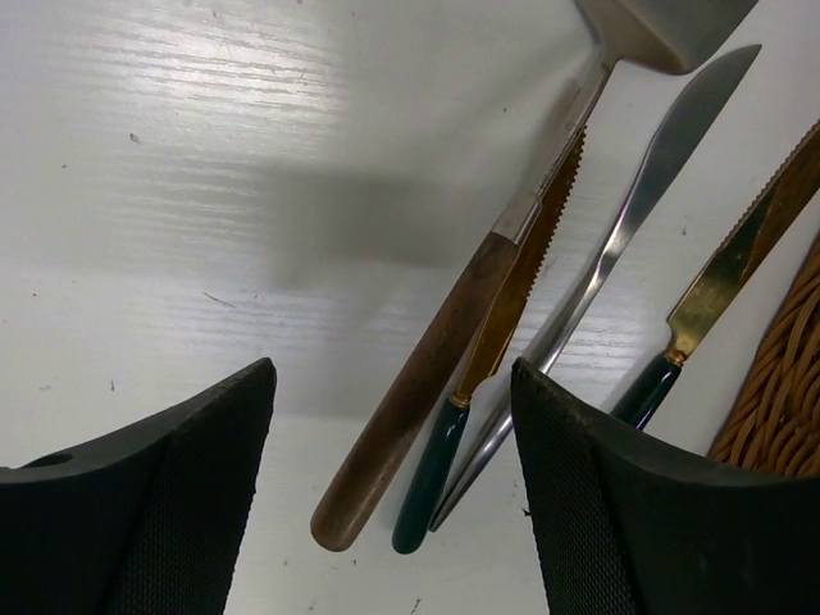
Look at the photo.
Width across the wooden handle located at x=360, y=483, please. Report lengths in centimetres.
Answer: 1.3cm or so.
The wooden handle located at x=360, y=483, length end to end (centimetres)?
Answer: 9.9cm end to end.
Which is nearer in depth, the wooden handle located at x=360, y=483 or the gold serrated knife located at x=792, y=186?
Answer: Pretty sure it's the wooden handle.
